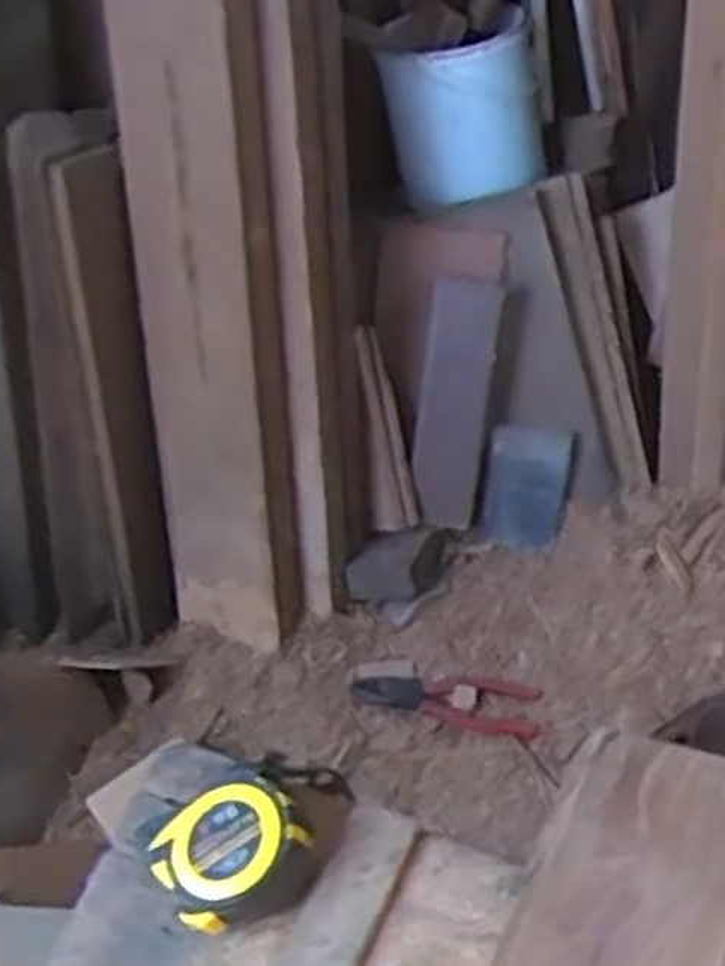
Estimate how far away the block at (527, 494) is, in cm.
132.0
